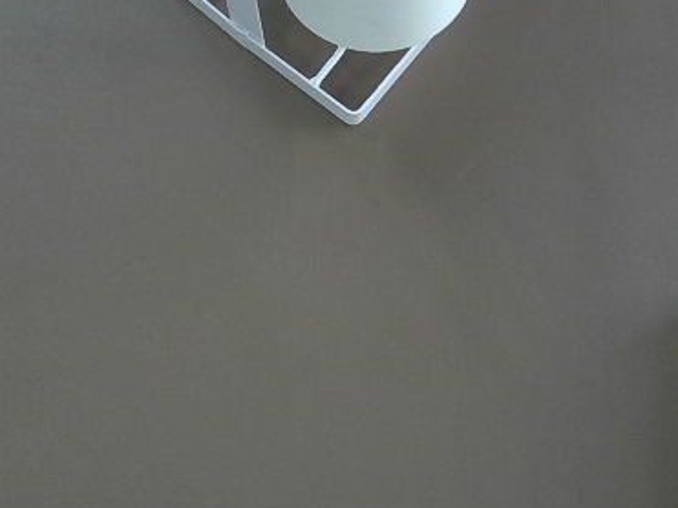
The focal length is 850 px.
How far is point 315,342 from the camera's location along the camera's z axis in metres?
0.380

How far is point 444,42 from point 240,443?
0.212 metres

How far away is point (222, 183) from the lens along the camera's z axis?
15.60 inches

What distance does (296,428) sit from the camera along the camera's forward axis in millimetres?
371

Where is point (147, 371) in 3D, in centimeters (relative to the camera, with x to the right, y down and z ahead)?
(-8.4, 5.2, 37.6)

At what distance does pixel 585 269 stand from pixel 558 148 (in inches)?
2.33

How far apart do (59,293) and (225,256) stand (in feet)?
0.249

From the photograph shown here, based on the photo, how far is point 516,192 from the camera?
39.6 centimetres

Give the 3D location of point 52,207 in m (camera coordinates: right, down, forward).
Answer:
(-0.132, -0.021, 0.393)

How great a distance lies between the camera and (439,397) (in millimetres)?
375

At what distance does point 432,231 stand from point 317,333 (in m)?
0.071

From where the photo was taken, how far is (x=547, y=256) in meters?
0.390

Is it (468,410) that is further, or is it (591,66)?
(591,66)

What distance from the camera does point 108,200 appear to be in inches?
15.51

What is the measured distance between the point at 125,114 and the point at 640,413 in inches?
10.74

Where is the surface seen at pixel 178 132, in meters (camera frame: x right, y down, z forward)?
(-0.076, -0.057, 0.402)

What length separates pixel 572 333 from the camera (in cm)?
38.2

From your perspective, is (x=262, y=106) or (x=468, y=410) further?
(x=262, y=106)

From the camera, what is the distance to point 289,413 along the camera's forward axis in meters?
0.373

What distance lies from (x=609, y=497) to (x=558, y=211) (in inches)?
5.09

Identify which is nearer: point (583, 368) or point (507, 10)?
point (583, 368)
